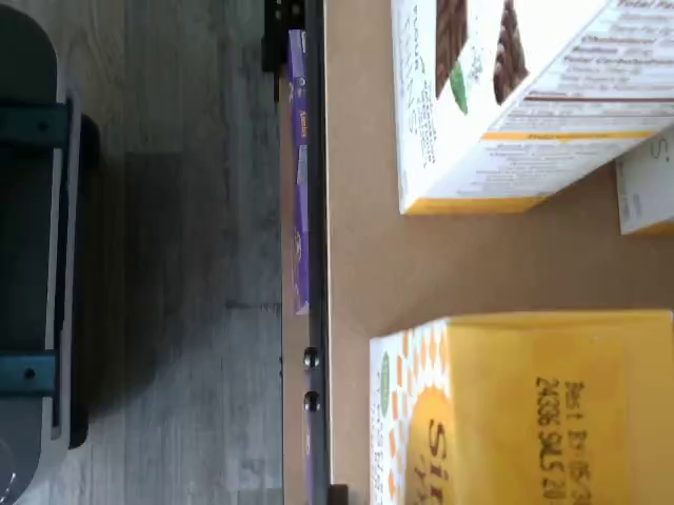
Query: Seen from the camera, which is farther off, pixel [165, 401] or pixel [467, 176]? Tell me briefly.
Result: pixel [165, 401]
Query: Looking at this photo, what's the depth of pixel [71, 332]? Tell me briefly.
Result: About 68.5 centimeters.
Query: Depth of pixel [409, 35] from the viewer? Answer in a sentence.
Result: I'd say 22.7 centimeters.
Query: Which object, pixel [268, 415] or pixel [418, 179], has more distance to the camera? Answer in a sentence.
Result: Pixel [268, 415] is the farther one.
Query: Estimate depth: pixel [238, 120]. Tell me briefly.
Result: Around 100.8 centimeters.
